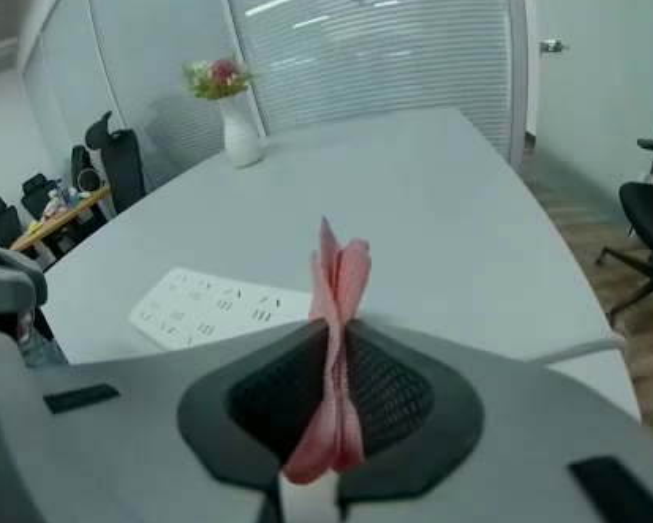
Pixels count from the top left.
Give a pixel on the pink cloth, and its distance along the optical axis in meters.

[343, 280], 0.11 metres

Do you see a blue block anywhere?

Nope.

